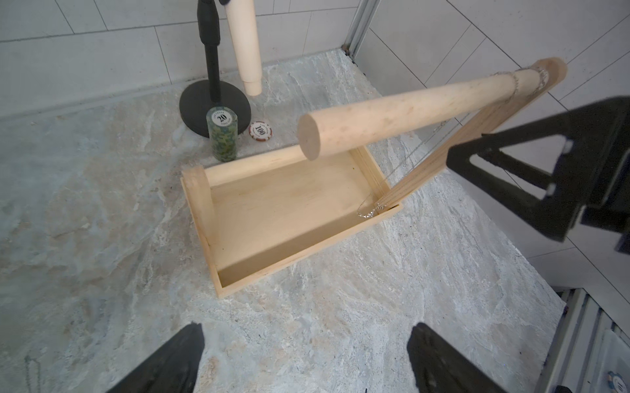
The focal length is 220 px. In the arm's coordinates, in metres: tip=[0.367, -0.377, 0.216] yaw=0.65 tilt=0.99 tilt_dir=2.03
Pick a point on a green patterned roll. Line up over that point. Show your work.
Green patterned roll: pixel (221, 119)
Where the gripper would land: (260, 332)
Gap right in the picture ~ -0.079 m
Gap up in the picture ~ 0.232 m
Picture right, in the arm's axes = (cos(yaw), sin(yaw)) = (cos(0.65), sin(0.65)) = (0.796, 0.605)
Picture up, in the arm's axes = (-sin(yaw), cos(yaw)) = (-0.605, 0.796)
Move = gap right * picture right + gap up * picture up = -0.079 * (0.796, 0.605) + 0.232 * (-0.605, 0.796) = (-0.203, 0.137) m
Target = tip + move = (0.367, -0.377) + (-0.203, 0.137) = (0.164, -0.240) m
Length of the move = sqrt((-0.203)**2 + 0.137**2) = 0.245 m
Lined up already (within 0.02 m)? 0.245 >= 0.02, so no
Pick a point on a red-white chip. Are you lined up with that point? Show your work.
Red-white chip: pixel (261, 133)
Where the gripper would land: (260, 332)
Gap right in the picture ~ -0.026 m
Gap up in the picture ~ 0.280 m
Picture right, in the arm's axes = (cos(yaw), sin(yaw)) = (cos(0.65), sin(0.65)) = (0.796, 0.605)
Picture up, in the arm's axes = (-sin(yaw), cos(yaw)) = (-0.605, 0.796)
Move = gap right * picture right + gap up * picture up = -0.026 * (0.796, 0.605) + 0.280 * (-0.605, 0.796) = (-0.190, 0.207) m
Target = tip + move = (0.367, -0.377) + (-0.190, 0.207) = (0.177, -0.170) m
Length of the move = sqrt((-0.190)**2 + 0.207**2) = 0.281 m
Lined up (within 0.02 m)? 0.281 >= 0.02, so no
